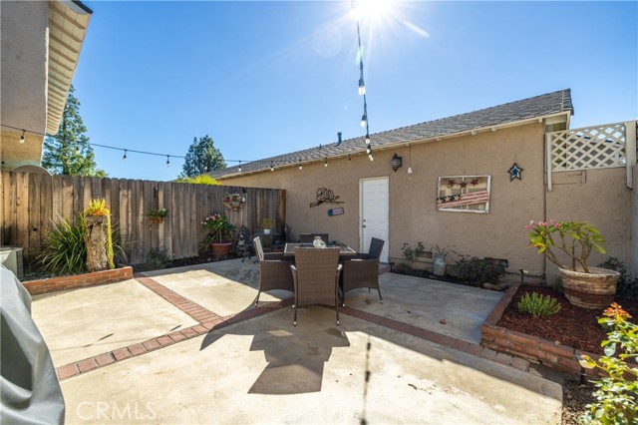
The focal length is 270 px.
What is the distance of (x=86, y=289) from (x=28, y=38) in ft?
12.3

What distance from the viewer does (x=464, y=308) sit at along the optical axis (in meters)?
4.04

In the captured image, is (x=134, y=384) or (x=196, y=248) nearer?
(x=134, y=384)

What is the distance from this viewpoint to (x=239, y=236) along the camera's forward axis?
817 cm

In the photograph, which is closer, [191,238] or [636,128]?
[636,128]

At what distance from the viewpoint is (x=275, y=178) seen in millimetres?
10781

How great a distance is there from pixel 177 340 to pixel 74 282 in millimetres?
3237

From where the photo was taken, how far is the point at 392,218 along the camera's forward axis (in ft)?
23.1

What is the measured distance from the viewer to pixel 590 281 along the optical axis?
3.39 meters

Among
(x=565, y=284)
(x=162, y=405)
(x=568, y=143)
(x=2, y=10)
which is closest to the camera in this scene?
(x=162, y=405)

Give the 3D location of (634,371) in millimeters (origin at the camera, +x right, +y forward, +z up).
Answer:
(1655, 1399, -834)

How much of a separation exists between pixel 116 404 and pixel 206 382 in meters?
0.62

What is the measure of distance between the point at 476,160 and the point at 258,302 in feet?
17.4

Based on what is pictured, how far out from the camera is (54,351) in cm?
266

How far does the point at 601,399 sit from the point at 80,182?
8.18 meters

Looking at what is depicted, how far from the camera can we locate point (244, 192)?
28.9 ft

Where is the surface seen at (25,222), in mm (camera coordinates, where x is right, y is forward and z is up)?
(-5681, 5164, -203)

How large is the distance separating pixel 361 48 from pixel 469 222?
4.18 meters

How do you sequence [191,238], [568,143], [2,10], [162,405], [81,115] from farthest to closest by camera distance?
[81,115] > [191,238] > [568,143] > [2,10] > [162,405]

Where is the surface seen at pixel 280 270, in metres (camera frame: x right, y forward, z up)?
(-0.56, 3.91, -0.86)

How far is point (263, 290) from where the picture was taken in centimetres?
387

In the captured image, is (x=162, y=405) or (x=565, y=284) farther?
(x=565, y=284)

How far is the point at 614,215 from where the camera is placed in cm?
445
